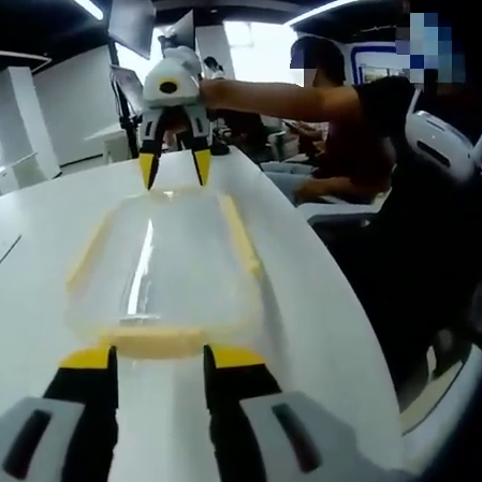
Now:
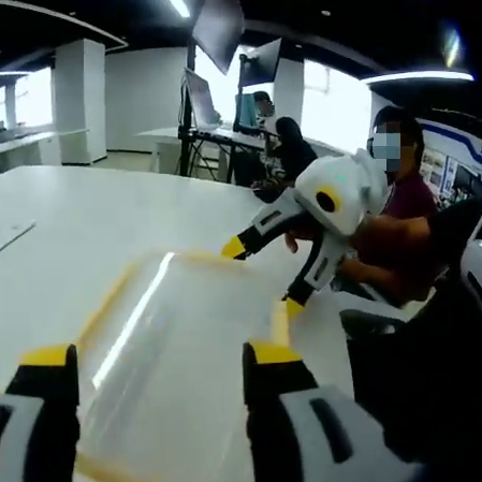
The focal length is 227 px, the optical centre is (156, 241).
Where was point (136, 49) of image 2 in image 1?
[60, 61]
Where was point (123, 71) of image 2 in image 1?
[54, 86]
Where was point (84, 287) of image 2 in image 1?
[79, 259]
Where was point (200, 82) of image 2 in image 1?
[127, 73]
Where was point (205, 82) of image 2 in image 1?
[132, 71]
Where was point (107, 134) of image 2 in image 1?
[56, 151]
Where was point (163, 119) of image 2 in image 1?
[104, 119]
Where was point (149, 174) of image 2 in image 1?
[105, 166]
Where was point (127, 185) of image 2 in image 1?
[89, 180]
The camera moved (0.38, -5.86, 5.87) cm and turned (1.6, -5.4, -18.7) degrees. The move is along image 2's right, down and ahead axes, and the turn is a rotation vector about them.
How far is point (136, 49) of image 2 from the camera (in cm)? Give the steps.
Match in image 1: (60, 61)
Lens distortion: too large to triangulate
Depth by eye ≈ 362.1 cm
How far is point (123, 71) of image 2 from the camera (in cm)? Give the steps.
Match in image 1: (54, 86)
Lens distortion: too large to triangulate
Depth by eye ≈ 393.6 cm
